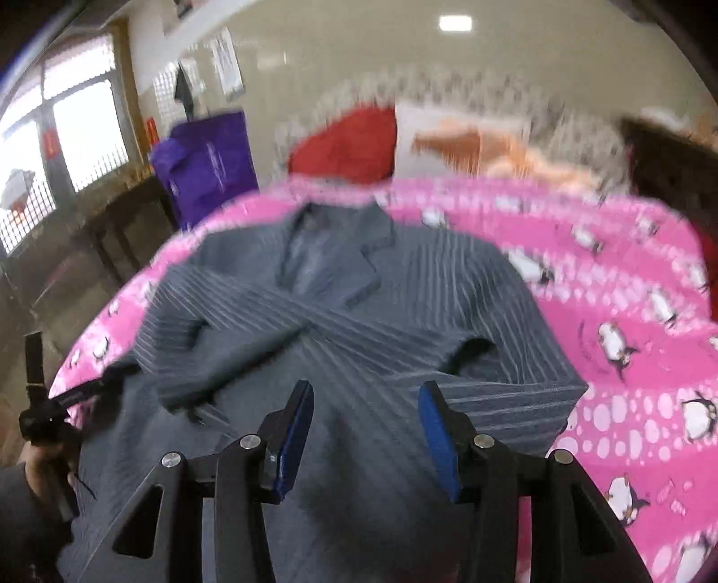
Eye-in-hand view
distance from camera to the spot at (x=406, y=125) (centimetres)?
about 65.2 cm
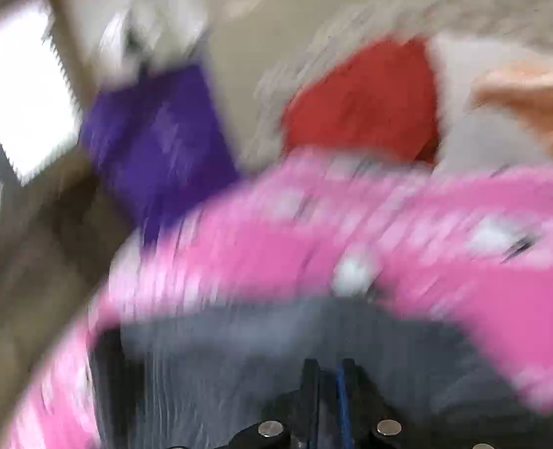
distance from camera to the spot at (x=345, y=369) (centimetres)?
about 9.8 cm
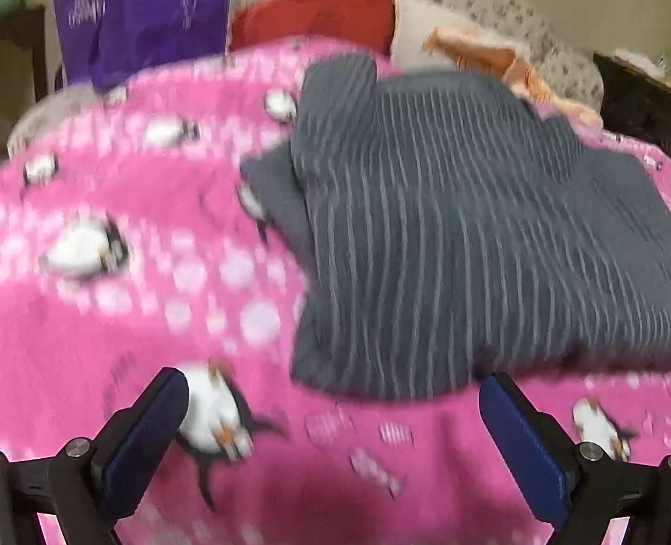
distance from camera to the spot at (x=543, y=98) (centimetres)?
about 66.4 cm
